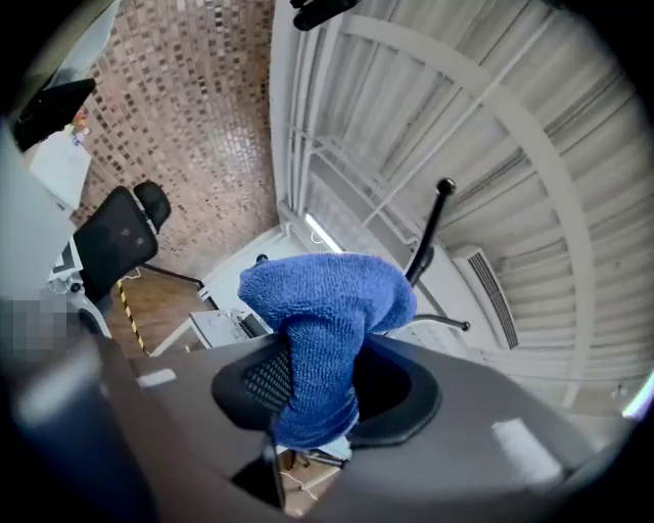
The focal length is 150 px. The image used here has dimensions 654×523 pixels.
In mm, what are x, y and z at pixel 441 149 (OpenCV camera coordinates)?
(893, -846, 905)

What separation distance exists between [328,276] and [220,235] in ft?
9.79

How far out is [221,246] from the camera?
8.606 feet

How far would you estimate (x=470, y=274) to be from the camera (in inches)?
40.98

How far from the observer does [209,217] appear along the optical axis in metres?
1.87

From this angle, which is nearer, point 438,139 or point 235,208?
point 438,139

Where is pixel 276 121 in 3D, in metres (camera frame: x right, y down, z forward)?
(-0.585, -1.528, 1.352)

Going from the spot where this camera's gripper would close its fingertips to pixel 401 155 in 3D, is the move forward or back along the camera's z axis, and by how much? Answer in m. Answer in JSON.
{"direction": "forward", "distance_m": 1.113}

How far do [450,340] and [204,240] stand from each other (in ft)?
13.59

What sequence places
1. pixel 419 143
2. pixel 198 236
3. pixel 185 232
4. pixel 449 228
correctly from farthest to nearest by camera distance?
pixel 198 236 > pixel 185 232 > pixel 449 228 > pixel 419 143

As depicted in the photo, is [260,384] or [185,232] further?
[185,232]

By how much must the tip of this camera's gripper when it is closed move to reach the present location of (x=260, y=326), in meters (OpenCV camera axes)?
(-0.861, 0.829, 1.662)

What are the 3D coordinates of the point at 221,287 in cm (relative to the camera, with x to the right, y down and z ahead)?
(-233.4, 66.8, 293.7)

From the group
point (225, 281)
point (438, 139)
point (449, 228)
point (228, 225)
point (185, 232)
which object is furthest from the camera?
point (225, 281)

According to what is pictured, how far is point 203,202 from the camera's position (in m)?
1.60

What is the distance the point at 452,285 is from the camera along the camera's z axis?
4.131 feet

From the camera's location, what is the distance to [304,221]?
2917mm

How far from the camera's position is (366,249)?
8.721 ft

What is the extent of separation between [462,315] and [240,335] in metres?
2.52

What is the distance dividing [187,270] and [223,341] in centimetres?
206.3

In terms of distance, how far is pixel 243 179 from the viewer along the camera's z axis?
5.967 ft

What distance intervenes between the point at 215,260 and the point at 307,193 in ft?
7.79

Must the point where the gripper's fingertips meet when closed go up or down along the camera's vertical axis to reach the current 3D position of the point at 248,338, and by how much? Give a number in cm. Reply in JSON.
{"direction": "down", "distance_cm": 96.2}

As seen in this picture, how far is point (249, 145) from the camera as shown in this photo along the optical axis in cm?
145.0

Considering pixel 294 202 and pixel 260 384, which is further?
pixel 294 202

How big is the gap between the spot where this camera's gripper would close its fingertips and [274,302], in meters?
0.05

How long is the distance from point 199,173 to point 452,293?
2945mm
